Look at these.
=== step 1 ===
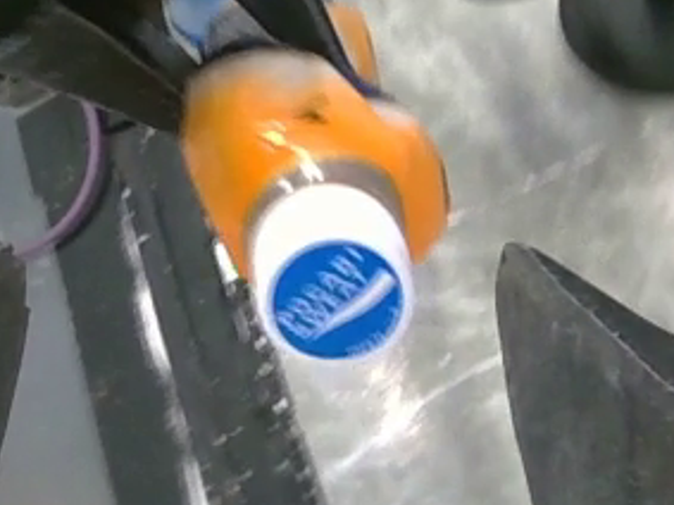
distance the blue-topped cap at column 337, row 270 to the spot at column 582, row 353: 7 centimetres
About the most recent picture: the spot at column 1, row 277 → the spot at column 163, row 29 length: 15 centimetres
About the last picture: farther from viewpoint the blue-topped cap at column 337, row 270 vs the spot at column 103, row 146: the spot at column 103, row 146
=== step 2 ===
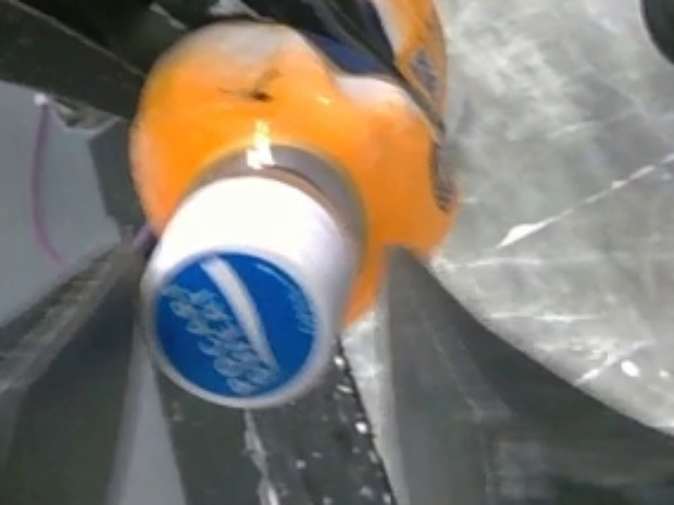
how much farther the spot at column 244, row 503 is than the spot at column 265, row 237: 39 centimetres
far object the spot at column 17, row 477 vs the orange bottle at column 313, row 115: the orange bottle at column 313, row 115
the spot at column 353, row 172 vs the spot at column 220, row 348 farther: the spot at column 353, row 172
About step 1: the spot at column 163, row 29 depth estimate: 27 centimetres
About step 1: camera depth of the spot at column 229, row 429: 54 centimetres
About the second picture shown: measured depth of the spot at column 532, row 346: 48 centimetres
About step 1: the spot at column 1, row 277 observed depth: 13 centimetres
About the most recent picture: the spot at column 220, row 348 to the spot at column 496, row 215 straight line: 38 centimetres
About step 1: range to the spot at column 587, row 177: 50 centimetres
